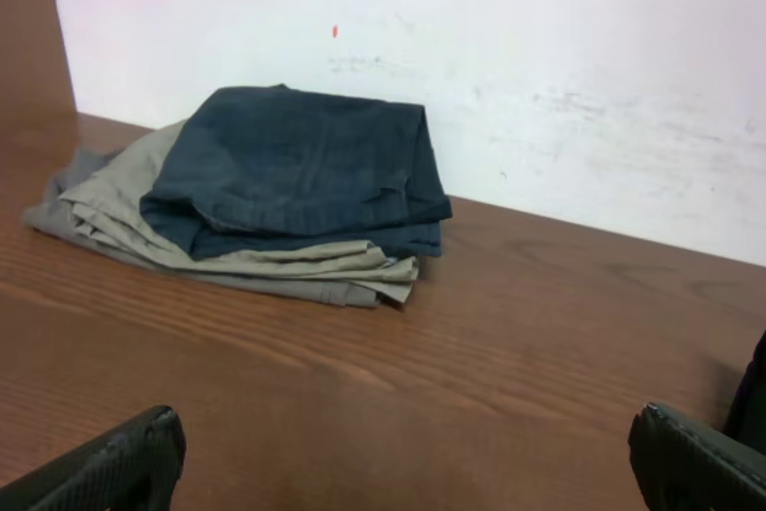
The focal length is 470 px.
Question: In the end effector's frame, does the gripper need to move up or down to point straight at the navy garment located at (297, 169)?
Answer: Down

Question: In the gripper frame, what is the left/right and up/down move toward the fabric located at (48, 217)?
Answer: 11.5 inches left, 2.4 inches down

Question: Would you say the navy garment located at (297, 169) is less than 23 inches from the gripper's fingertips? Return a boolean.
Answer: True

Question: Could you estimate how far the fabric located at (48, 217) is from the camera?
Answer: 14.9 inches

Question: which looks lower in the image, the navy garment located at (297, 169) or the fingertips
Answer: The fingertips

